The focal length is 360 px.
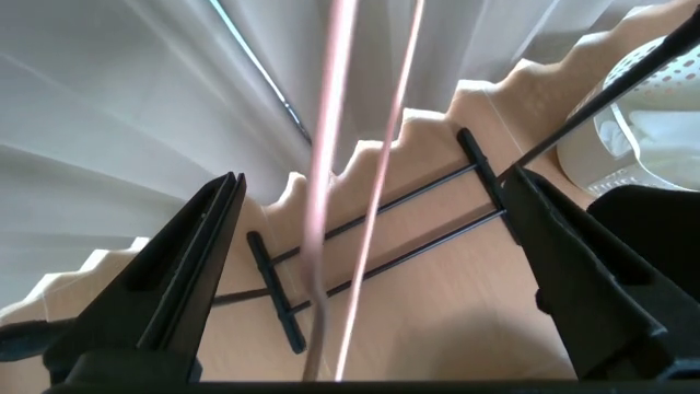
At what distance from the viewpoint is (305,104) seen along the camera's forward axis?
0.682 meters

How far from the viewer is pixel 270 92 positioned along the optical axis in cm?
57.6

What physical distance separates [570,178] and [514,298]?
1.312ft

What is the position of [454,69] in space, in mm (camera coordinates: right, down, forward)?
(272, -319, 890)

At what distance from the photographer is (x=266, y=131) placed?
0.743 metres

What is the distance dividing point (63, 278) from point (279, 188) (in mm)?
841

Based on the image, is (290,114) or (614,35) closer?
(290,114)

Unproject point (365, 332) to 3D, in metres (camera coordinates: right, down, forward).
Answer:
(0.061, 0.411, 1.075)

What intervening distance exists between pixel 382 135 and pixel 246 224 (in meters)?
0.531

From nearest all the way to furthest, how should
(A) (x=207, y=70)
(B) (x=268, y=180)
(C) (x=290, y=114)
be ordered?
(A) (x=207, y=70), (C) (x=290, y=114), (B) (x=268, y=180)

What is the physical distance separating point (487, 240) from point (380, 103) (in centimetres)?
53.8

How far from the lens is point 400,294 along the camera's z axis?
1.087m

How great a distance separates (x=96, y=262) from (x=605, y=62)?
1.850 meters

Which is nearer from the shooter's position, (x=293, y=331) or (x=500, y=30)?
(x=500, y=30)

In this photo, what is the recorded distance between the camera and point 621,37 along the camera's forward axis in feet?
3.855

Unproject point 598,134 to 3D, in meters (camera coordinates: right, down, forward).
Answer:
(0.594, -0.147, 0.825)

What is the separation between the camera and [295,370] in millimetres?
1074

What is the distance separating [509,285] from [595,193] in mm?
367

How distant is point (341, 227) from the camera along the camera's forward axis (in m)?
1.139

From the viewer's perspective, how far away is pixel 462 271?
1.079m

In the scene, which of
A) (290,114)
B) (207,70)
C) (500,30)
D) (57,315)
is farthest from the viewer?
(57,315)

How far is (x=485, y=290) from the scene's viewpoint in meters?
1.060

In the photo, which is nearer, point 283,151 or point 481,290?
point 283,151
